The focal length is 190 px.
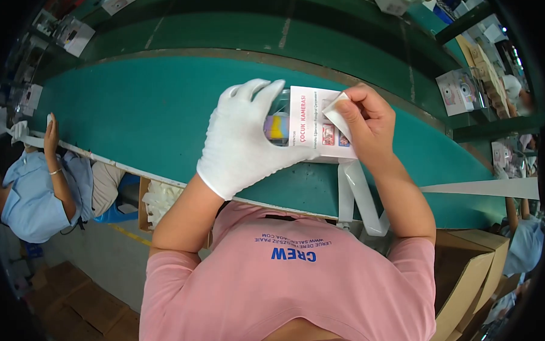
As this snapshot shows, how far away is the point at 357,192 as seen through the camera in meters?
0.327

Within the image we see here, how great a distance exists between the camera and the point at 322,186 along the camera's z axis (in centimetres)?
38.2

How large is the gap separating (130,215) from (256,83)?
104.3 cm

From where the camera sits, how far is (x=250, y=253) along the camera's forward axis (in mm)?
226

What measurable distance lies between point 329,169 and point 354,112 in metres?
0.210

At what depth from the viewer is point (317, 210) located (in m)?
0.383

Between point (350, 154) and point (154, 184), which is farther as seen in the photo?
point (154, 184)

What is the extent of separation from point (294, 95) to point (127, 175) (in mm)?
833

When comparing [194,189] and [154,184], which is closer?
[194,189]

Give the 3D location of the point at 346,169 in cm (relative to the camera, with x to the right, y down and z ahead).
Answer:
(13.2, -0.2, 31.3)

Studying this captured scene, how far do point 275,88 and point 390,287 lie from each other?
306 millimetres

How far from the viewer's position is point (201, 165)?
21.9cm

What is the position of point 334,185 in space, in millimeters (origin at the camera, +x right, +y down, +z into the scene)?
(134, 32, 384)

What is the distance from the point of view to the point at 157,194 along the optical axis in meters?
0.742

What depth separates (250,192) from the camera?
37.4cm

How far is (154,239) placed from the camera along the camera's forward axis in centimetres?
26.7

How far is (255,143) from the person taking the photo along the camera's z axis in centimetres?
20.9

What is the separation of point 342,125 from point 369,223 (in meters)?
0.244

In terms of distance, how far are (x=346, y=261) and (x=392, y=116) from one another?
7.78 inches

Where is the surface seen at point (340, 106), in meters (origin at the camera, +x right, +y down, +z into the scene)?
(0.073, -0.069, 0.182)
